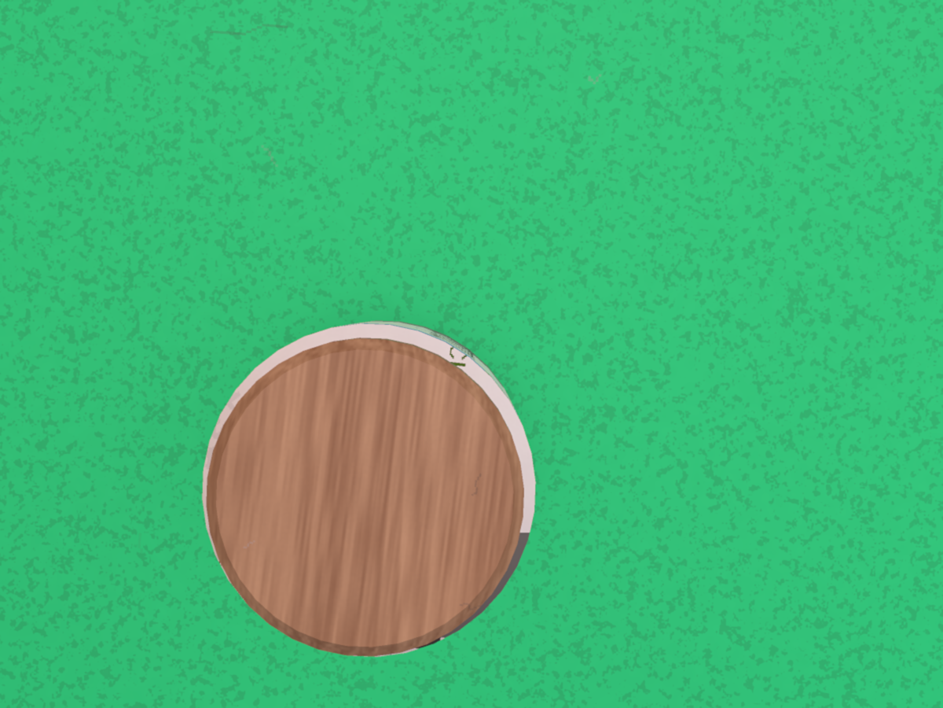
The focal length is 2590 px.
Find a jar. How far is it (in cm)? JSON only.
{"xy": [369, 488], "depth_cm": 47.0}
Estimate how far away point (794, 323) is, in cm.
58.3
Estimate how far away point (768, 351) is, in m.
0.583
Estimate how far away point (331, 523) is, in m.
0.470
